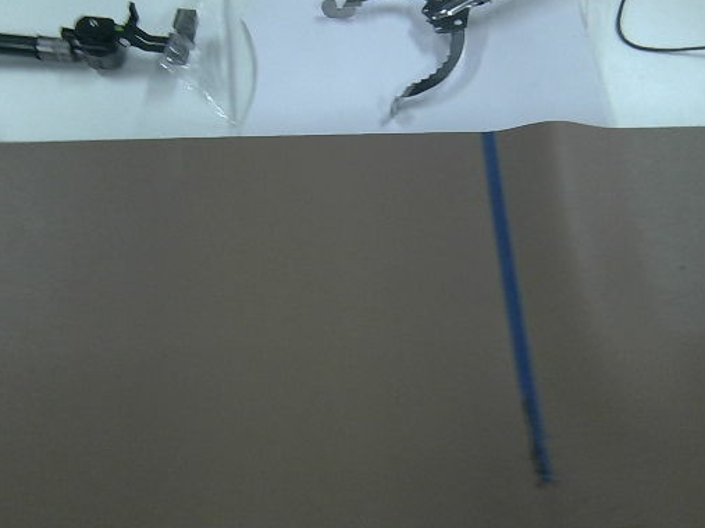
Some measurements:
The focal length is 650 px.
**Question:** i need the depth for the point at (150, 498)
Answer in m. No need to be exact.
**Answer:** 0.40 m

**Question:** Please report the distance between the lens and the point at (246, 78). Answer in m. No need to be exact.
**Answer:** 0.57 m

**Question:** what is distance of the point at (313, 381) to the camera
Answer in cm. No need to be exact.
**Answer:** 43 cm

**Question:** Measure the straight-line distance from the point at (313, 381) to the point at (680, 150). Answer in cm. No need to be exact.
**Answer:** 32 cm

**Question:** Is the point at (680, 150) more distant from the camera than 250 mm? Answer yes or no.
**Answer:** yes

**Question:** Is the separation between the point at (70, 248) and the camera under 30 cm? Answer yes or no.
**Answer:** no

